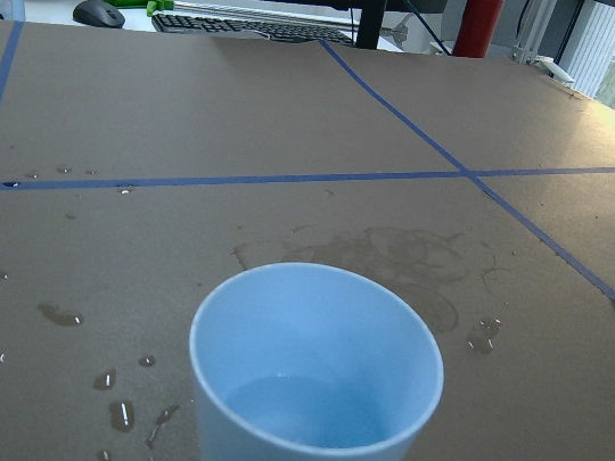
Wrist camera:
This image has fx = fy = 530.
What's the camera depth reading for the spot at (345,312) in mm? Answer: I'd estimate 194 mm.
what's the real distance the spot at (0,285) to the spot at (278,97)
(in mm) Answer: My estimate is 373 mm.
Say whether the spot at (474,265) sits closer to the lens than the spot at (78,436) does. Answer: no
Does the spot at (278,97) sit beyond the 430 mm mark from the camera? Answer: yes
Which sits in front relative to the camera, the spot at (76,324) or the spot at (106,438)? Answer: Looks like the spot at (106,438).
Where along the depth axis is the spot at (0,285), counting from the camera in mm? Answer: Somewhere near 277 mm.
